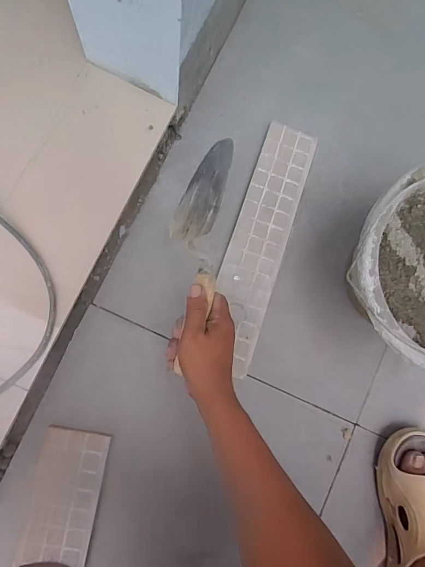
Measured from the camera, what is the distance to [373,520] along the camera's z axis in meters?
0.523

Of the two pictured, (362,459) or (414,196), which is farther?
(362,459)

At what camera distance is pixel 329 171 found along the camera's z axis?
0.553 m

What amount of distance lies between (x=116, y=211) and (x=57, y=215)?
68mm

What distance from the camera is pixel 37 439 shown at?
0.480 m

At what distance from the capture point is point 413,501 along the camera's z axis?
0.466 meters

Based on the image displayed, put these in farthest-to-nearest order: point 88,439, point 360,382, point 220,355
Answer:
point 360,382 → point 88,439 → point 220,355

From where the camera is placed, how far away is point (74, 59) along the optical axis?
1.454 feet

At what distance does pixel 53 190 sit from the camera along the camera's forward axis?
0.428 m

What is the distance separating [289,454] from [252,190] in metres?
0.382

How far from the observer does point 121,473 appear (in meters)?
0.497

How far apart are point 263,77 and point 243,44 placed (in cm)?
5.9

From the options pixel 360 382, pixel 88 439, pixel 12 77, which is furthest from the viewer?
pixel 360 382

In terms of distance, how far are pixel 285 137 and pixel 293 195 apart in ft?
0.281

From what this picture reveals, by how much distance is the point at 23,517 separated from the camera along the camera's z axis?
1.534 feet

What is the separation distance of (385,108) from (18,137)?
533 millimetres

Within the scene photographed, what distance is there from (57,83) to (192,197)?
213 mm

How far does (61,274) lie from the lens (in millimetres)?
414

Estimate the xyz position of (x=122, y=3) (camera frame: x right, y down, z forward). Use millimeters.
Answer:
(-83, -259, 335)

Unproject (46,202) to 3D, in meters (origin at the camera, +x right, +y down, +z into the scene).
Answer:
(-0.195, -0.095, 0.425)

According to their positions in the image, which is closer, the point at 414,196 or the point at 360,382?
the point at 414,196

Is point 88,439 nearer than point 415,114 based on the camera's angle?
Yes

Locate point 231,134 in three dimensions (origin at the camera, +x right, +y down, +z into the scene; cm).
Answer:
(2.8, -22.2, 54.0)
